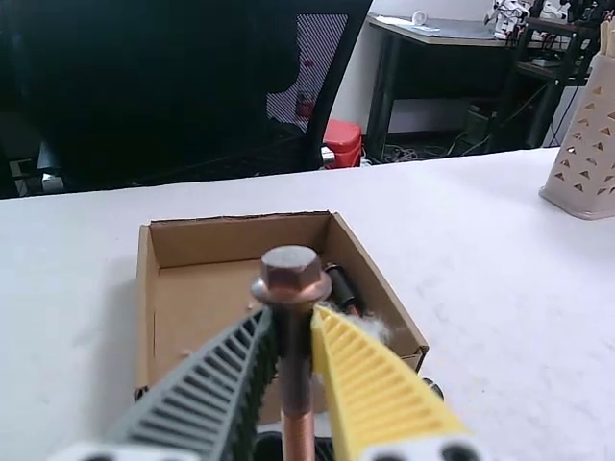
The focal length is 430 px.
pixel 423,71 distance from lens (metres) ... 2.03
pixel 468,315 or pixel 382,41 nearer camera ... pixel 468,315
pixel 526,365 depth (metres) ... 0.29
